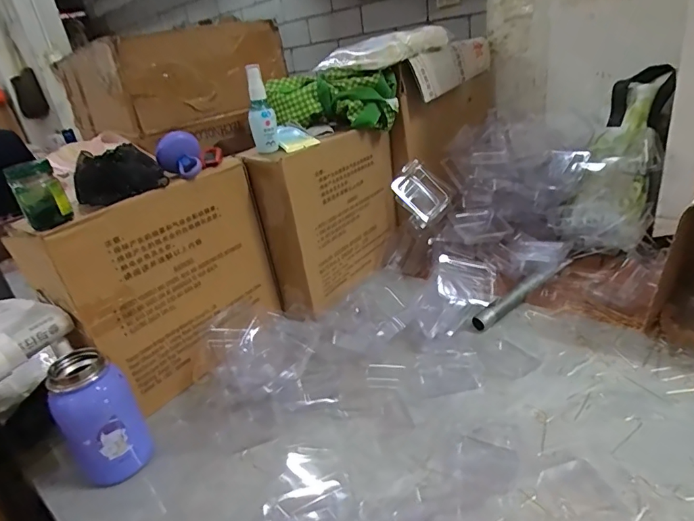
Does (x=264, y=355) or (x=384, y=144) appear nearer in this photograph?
(x=264, y=355)

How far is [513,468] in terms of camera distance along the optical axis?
43.6 cm

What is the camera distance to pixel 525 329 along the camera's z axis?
0.631 m

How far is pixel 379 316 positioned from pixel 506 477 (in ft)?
1.022

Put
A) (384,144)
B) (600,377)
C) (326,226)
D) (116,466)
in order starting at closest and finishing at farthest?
(116,466) < (600,377) < (326,226) < (384,144)

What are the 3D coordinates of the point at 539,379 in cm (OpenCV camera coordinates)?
(23.9, 14.7, 54.6)

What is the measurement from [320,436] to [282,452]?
46 millimetres

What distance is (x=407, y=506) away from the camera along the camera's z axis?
418mm

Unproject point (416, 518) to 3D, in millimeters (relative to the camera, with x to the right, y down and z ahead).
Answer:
(64, 237, 406)

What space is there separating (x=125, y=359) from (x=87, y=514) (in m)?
0.170

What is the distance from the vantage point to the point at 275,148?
67.7 cm

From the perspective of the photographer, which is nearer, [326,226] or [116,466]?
[116,466]

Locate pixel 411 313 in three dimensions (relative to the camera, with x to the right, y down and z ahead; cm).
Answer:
(9.6, 7.9, 66.1)

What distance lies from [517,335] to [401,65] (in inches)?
19.36

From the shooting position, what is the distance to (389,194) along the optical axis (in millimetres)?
853

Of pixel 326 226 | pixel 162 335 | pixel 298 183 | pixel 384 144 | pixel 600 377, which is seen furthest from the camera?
pixel 384 144

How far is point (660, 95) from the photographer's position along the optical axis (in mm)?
745

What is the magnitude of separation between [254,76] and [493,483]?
1.924 feet

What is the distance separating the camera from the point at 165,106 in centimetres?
77.2

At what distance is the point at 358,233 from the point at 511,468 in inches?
18.25

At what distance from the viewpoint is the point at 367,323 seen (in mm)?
683

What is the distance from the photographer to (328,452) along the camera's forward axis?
0.489 metres

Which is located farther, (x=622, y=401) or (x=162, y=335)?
(x=162, y=335)
